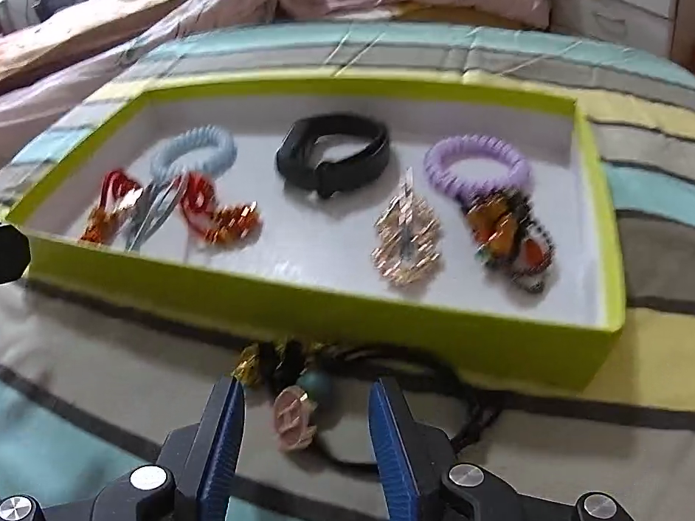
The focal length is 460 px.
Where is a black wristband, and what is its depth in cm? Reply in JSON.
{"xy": [365, 166], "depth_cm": 20.8}
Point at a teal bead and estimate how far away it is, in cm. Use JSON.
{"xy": [316, 382], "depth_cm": 14.1}
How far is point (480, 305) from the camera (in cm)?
16.0
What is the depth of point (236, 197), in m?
0.229
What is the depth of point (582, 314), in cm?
14.7
